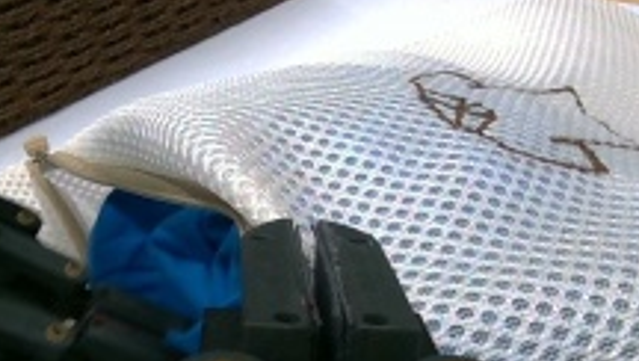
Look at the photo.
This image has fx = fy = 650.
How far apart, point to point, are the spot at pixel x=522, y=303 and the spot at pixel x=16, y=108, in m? 0.301
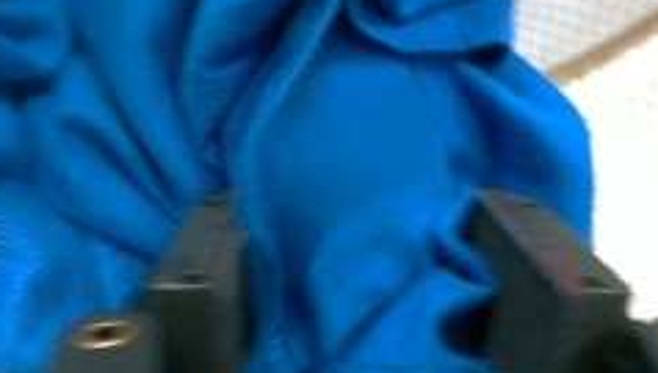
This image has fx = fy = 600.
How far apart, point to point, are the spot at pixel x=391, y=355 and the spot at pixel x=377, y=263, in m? 0.013
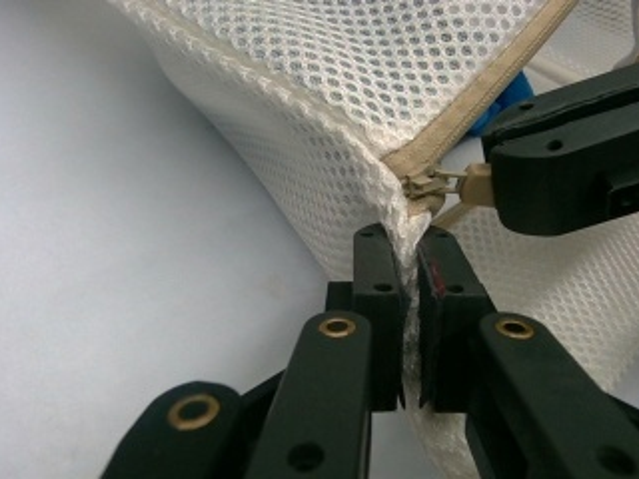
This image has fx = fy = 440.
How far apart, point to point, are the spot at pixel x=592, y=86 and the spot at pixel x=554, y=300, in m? 0.088
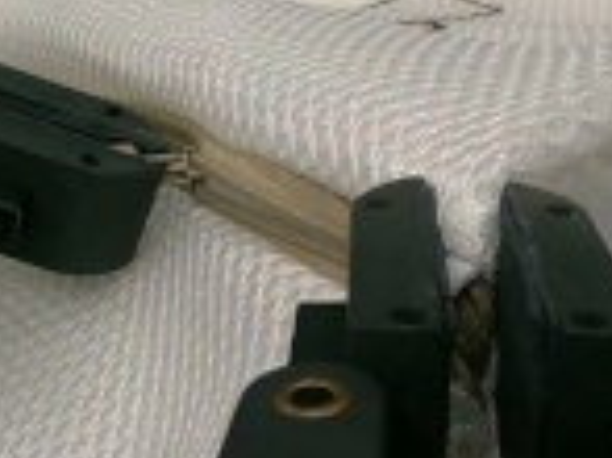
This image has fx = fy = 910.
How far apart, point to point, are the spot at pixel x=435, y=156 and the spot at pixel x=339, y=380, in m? 0.060
